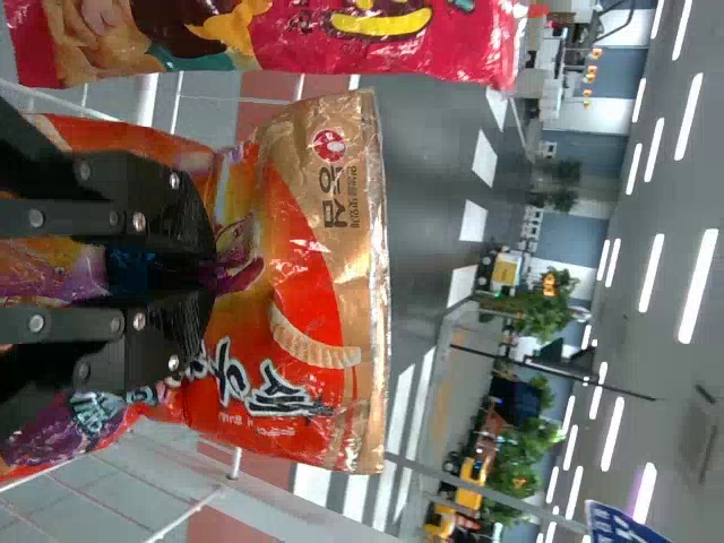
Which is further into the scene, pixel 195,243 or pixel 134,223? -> Looks like pixel 195,243.
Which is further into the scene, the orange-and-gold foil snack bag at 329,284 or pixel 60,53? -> Looks like pixel 60,53.
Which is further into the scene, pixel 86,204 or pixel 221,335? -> Looks like pixel 221,335.
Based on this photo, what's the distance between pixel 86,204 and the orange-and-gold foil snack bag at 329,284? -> Around 0.080 meters.
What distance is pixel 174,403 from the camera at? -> Maybe 0.171 meters.
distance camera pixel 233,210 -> 0.174 meters from the camera.
